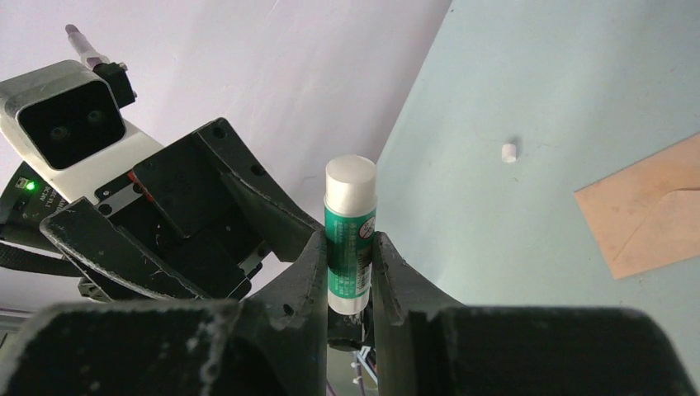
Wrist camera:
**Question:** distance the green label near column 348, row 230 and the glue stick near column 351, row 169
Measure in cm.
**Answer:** 2.1cm.

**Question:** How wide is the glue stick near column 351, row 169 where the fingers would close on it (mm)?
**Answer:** 17mm.

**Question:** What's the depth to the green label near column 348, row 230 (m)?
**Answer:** 0.120m.

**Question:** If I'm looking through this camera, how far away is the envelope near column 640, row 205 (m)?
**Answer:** 0.371m.

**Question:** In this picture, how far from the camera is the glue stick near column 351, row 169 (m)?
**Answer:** 0.114m.

